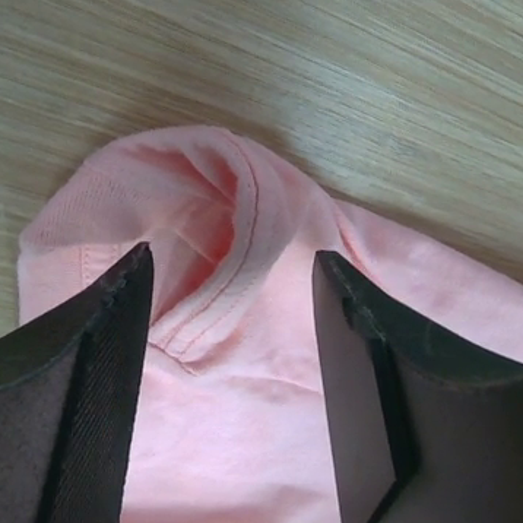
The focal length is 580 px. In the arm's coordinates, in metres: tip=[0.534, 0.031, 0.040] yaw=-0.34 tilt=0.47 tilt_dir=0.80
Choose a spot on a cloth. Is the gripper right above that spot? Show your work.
Cloth: pixel (230, 443)
Where the gripper would land: (236, 254)
Gap right in the picture ≈ 0.000 m
Gap up in the picture ≈ -0.094 m
Picture right, in the arm's axes = (cos(yaw), sin(yaw)) = (cos(-0.34), sin(-0.34)) = (0.943, -0.333)
Picture up, in the arm's axes = (-sin(yaw), cos(yaw)) = (0.333, 0.943)
Move = gap right × picture right + gap up × picture up = 0.000 × (0.943, -0.333) + (-0.094) × (0.333, 0.943) = (-0.031, -0.089) m
Target = tip + move = (0.534, 0.031) + (-0.031, -0.089) = (0.503, -0.058) m
Distance to move = √((-0.031)² + (-0.089)²) = 0.094 m
Lined up (within 0.02 m)? 0.094 ≥ 0.02, so no
